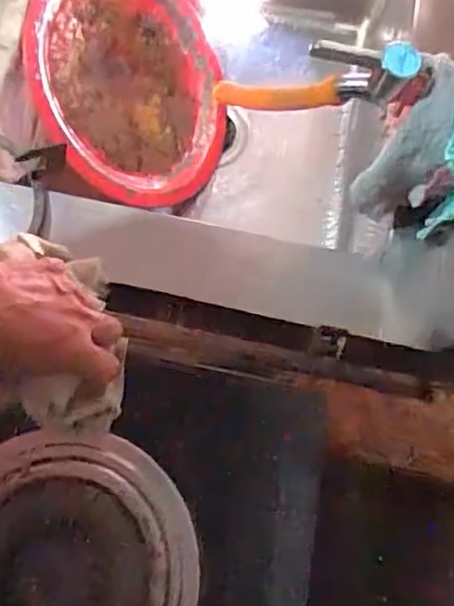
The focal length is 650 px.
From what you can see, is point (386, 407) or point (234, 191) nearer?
point (386, 407)

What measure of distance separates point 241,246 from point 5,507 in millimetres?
304

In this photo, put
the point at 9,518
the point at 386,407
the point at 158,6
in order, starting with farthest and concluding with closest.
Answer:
the point at 158,6, the point at 386,407, the point at 9,518

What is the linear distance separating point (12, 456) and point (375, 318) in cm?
35.2

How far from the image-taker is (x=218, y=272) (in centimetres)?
64.2

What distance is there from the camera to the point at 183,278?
0.645m

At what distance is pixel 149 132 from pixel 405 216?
1.258 ft

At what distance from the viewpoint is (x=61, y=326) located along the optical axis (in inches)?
17.30

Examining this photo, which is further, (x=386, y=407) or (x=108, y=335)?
(x=386, y=407)

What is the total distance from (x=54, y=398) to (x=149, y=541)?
0.119 m

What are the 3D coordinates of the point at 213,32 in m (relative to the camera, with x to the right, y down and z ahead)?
(-0.023, -0.425, 0.983)

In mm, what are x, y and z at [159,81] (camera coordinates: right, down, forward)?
(-92, -299, 844)

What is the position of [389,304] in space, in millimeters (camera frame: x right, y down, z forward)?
(150, -2, 642)

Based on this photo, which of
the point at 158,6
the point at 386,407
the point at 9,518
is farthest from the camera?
the point at 158,6

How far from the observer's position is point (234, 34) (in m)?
0.979

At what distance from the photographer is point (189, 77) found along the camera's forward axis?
2.959ft

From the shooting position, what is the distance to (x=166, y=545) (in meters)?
0.479

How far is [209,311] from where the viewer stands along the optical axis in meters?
0.590

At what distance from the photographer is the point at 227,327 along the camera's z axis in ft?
1.912

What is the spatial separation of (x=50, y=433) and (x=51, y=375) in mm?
50

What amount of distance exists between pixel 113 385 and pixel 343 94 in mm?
283

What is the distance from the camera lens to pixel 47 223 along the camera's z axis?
0.622 m

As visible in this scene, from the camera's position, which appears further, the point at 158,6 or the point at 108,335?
the point at 158,6
